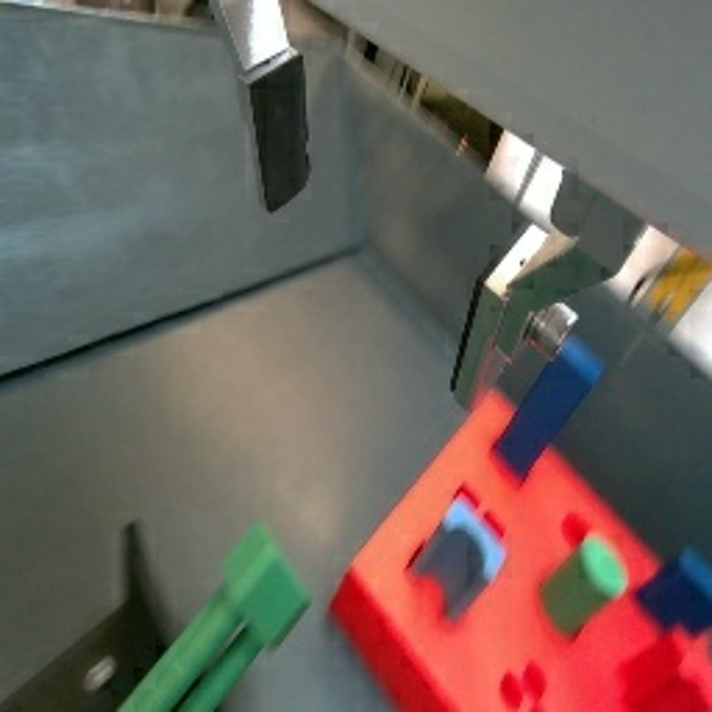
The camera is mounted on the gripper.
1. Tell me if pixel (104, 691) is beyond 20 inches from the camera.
Nope.
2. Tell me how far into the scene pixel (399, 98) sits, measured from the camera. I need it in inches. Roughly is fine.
About 22 inches.
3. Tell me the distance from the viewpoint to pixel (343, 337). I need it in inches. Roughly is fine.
About 19 inches.
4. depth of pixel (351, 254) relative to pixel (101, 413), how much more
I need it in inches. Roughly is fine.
About 10 inches.
